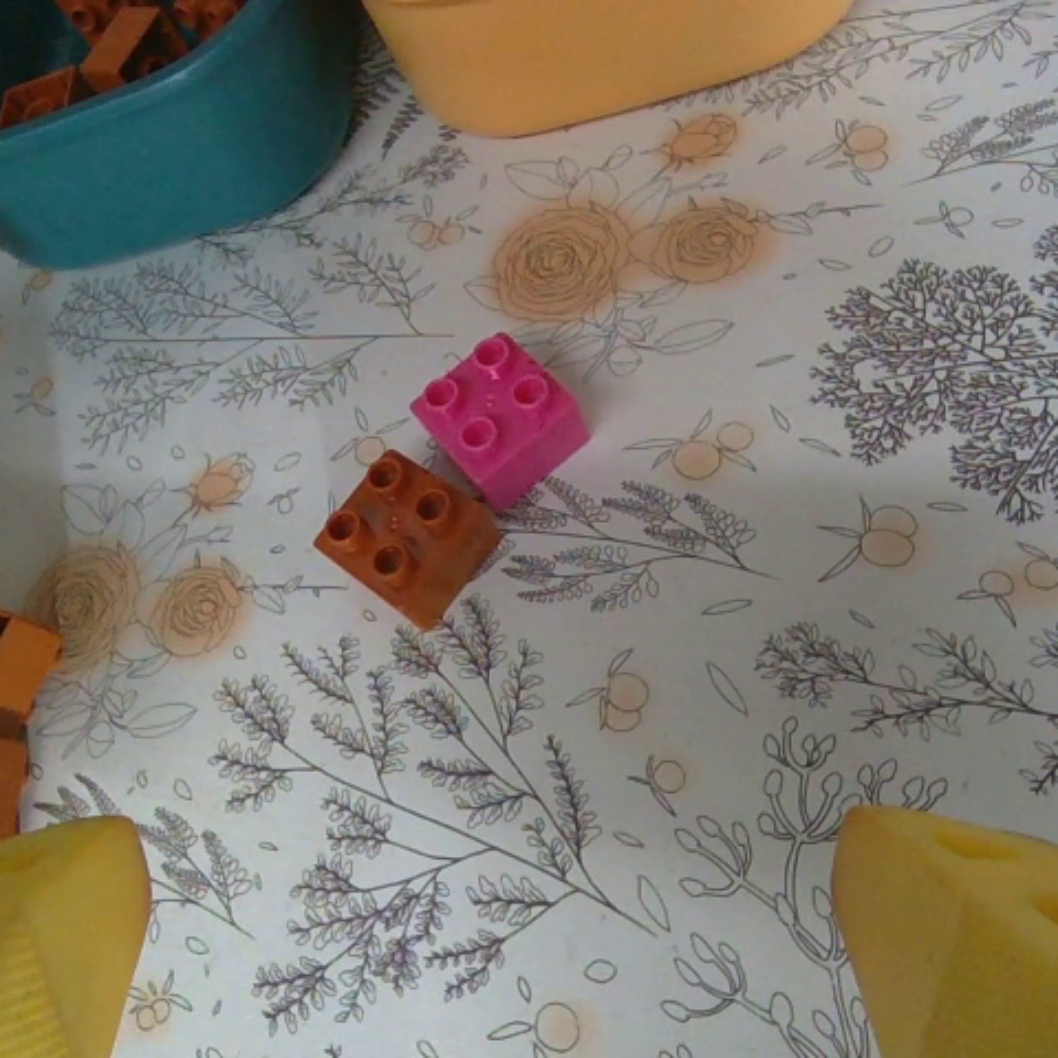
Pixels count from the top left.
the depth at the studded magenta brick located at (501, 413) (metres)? Approximately 0.211 metres
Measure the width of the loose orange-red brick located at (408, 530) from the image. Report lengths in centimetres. Approximately 3.7 centimetres
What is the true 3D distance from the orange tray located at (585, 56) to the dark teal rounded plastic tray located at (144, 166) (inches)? Approximately 5.3 inches
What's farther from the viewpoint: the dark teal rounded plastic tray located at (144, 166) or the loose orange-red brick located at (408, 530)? The dark teal rounded plastic tray
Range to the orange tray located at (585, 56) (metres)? Approximately 0.239 metres
